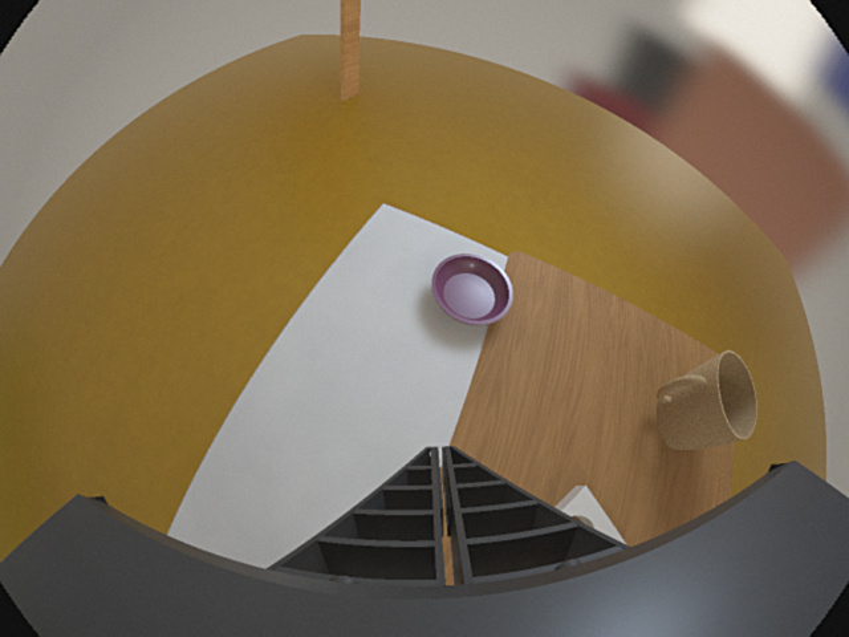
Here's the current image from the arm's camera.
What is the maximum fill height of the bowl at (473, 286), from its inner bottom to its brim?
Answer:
Around 0.6 inches.
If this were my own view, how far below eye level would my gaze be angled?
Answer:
Around 62°.
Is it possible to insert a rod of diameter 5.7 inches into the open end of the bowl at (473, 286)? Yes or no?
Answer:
No.
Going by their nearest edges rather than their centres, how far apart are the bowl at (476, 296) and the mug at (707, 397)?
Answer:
Around 7.4 inches.
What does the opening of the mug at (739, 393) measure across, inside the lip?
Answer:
Around 3.7 inches.
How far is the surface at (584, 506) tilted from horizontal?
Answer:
Around 0°.
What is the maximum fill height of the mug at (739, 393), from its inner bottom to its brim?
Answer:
Around 3.7 inches.
